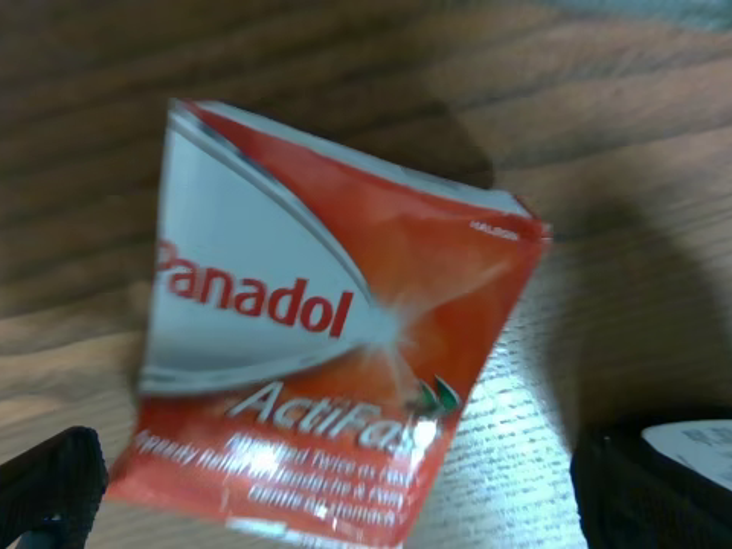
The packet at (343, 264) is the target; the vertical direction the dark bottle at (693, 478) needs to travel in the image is up.
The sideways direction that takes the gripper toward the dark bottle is right.
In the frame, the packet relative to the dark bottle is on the left.
